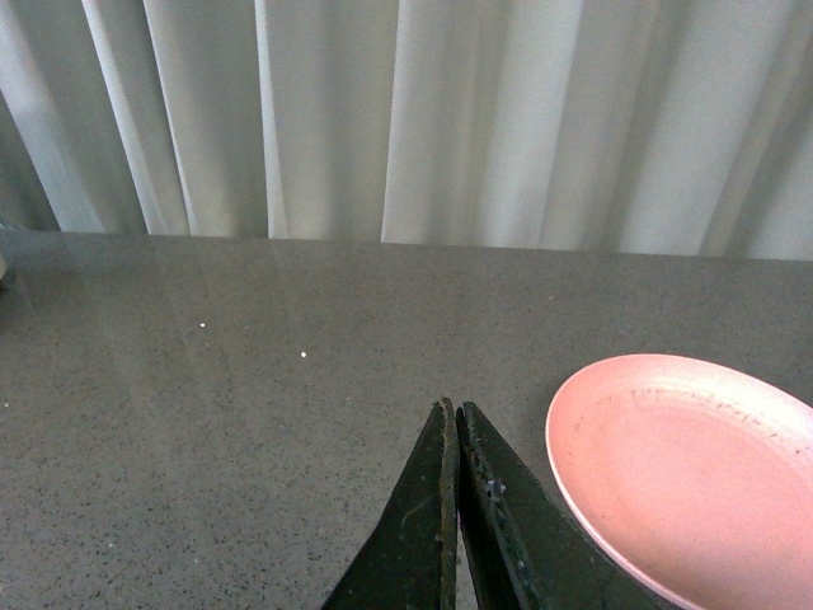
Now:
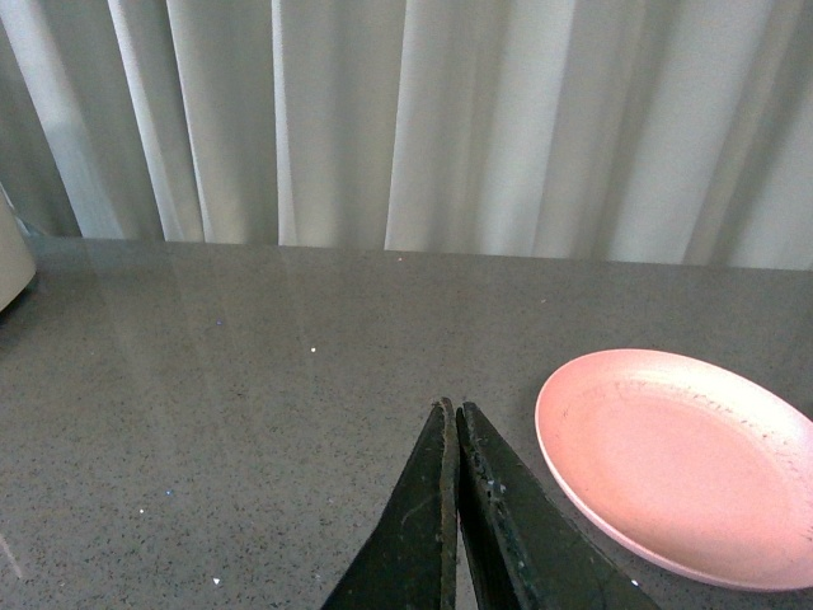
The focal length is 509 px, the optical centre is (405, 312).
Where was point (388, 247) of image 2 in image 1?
[384, 238]
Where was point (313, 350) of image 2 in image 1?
[303, 355]
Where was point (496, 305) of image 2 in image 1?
[500, 303]
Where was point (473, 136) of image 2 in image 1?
[474, 120]
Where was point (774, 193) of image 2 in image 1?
[798, 180]
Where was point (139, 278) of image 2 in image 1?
[119, 276]
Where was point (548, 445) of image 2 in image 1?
[559, 464]
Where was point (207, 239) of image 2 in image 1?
[192, 232]
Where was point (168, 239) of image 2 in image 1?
[151, 232]
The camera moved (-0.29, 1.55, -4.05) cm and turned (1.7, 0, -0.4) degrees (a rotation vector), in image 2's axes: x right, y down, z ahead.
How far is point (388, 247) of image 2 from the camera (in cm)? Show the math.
Same point in image 1: (384, 238)
Lens distortion: small
Corrected for the turn = (384, 238) rotated by (-1.7, 0, 0.4) degrees = (385, 253)
Disparity in y = 253 - 247 = 6 px, too small to triangulate
Depth ~ 73.6 cm
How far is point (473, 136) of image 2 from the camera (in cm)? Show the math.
Same point in image 1: (474, 120)
Lens distortion: small
Corrected for the turn = (474, 120) rotated by (-1.7, 0, 0.4) degrees = (475, 138)
Disparity in x = 475 - 473 = 2 px, too small to triangulate
Depth ~ 65.4 cm
